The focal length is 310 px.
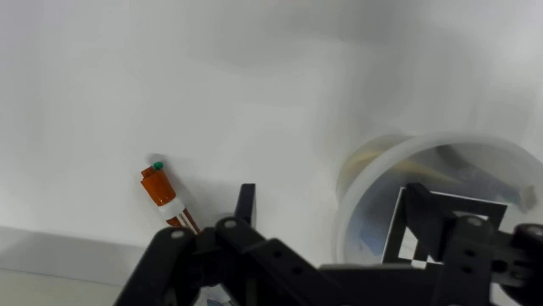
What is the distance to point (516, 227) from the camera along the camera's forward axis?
0.380ft

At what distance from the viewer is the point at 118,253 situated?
26.0 centimetres

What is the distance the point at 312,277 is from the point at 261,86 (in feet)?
0.538

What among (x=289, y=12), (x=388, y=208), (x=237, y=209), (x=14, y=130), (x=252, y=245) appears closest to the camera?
(x=252, y=245)

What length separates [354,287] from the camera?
0.087 meters

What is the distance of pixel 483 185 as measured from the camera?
0.162 m

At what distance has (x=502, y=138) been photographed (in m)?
0.231

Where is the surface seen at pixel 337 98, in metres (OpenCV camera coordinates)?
(0.047, -0.041, 0.226)

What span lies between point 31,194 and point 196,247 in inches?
8.30

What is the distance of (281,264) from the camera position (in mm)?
88

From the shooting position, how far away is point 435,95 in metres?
0.226

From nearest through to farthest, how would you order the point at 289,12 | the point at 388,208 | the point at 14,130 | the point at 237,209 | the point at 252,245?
the point at 252,245 < the point at 237,209 < the point at 388,208 < the point at 289,12 < the point at 14,130

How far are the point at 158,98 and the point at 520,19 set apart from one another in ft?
0.842

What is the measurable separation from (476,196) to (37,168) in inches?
11.74

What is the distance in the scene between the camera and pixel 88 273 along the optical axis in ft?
0.868

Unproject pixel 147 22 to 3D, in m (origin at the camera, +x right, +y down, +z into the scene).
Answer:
(-0.086, -0.090, 0.211)

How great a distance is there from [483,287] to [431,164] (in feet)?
0.303

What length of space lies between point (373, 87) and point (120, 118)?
7.32 inches

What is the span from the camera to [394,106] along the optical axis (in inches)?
8.97

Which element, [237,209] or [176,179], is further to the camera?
[176,179]

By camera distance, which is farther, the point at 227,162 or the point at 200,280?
the point at 227,162

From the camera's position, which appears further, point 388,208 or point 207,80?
point 207,80

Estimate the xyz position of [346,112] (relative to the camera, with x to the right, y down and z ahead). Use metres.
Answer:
(0.053, -0.031, 0.229)
